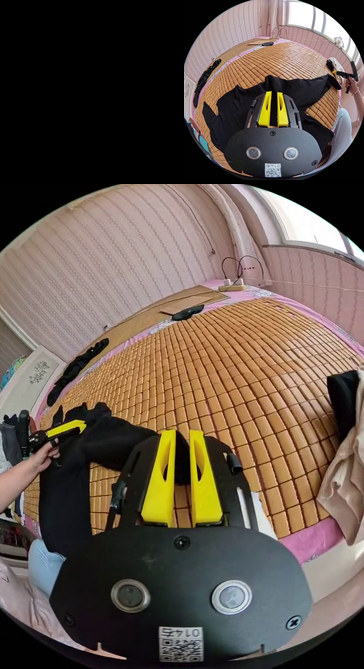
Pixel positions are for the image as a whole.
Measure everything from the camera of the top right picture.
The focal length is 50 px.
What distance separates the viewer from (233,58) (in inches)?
14.69

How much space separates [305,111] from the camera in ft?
0.555

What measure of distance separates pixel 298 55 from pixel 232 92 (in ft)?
1.753

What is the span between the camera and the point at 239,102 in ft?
0.586

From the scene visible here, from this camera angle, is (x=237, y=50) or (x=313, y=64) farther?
(x=237, y=50)

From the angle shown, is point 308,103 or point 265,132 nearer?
point 265,132

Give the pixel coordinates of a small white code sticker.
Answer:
(273,170)

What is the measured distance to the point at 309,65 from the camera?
12.07 inches

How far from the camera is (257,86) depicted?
0.657ft

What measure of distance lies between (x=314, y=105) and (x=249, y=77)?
32.2 centimetres

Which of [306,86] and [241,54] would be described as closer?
[306,86]

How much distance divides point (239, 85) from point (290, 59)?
0.361 m

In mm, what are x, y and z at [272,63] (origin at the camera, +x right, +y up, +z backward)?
(-14, 167, -292)

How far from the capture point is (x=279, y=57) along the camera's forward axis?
33.3cm

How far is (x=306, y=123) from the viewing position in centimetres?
14.1

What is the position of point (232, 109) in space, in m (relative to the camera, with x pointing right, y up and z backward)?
(-0.172, -0.072, -0.164)

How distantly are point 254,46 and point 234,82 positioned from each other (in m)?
0.599

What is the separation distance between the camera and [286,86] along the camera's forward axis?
0.197m
